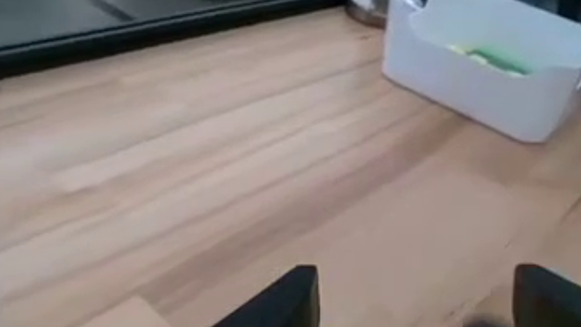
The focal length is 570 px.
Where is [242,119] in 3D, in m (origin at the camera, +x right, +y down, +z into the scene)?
(-0.037, -0.035, 0.468)

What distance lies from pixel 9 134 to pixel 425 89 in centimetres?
34.5

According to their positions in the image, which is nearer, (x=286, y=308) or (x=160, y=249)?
(x=286, y=308)

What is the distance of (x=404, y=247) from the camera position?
357 millimetres

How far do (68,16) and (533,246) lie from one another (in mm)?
2602

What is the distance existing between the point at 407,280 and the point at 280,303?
0.26 m

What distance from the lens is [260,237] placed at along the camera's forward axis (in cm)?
35.2

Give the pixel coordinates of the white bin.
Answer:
(496,53)

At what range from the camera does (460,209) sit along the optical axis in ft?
1.31

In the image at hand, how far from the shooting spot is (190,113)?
18.36 inches

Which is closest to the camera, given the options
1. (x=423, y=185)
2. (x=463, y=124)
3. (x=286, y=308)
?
(x=286, y=308)

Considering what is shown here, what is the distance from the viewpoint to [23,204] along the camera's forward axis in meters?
0.36

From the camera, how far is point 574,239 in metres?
0.39

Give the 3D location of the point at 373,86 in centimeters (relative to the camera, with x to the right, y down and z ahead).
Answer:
(8.2, -7.5, 54.9)

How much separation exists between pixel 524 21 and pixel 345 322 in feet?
1.38

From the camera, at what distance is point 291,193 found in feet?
1.29

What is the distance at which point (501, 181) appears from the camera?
1.431 feet

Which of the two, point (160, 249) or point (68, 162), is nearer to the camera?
point (160, 249)
